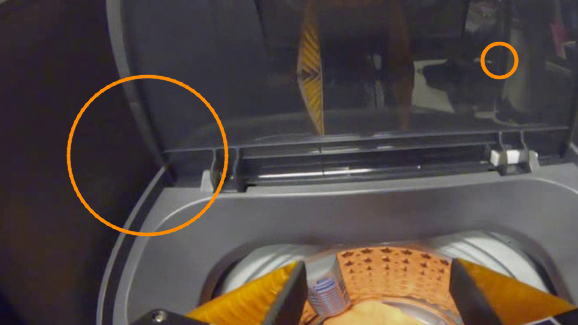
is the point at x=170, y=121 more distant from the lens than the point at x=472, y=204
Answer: yes
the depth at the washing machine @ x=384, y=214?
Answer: 190 millimetres
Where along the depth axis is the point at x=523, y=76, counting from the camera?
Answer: 152 millimetres
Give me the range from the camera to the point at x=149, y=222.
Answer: 192 millimetres
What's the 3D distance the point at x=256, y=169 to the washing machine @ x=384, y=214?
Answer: 102 millimetres
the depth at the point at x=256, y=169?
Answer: 220 millimetres
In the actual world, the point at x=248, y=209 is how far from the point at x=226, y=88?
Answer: 100 millimetres
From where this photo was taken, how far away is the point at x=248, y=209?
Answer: 202 millimetres
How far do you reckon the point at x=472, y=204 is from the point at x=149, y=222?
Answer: 239 millimetres
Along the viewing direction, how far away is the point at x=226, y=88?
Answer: 205 millimetres
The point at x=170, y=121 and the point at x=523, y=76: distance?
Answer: 286 millimetres
